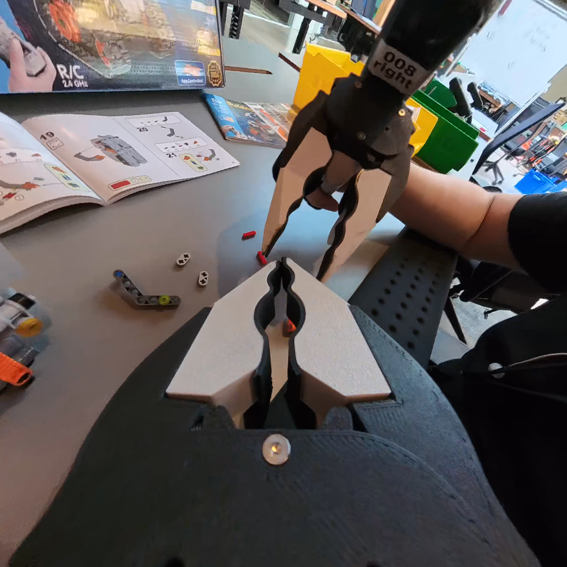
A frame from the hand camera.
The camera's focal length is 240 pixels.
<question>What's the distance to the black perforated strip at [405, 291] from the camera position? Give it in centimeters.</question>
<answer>Close to 28.4 centimeters.</answer>
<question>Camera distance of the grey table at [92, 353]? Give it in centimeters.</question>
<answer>Around 15.5 centimeters.</answer>
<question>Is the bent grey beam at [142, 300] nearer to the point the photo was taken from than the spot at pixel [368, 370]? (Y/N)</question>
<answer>N</answer>
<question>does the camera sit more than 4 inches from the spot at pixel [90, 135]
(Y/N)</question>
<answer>Y</answer>
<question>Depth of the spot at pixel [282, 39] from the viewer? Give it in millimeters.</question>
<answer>It's 3868 millimeters away.</answer>
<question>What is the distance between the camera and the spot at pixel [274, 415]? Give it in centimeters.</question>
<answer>16.3 centimeters, roughly.</answer>
